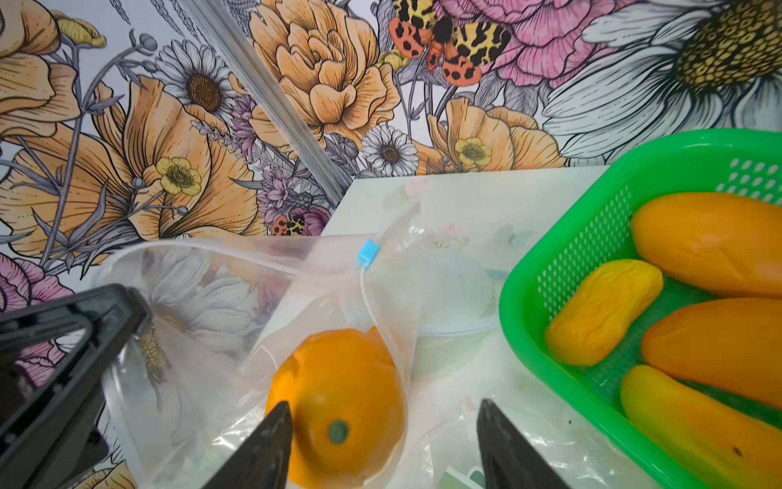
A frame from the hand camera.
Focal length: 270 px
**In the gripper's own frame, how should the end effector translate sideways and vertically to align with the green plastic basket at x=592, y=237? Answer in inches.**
Right: 8.4 in and down: 0.9 in.

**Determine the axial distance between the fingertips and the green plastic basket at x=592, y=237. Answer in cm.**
20.0 cm.

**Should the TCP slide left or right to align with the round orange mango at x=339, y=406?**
Left.

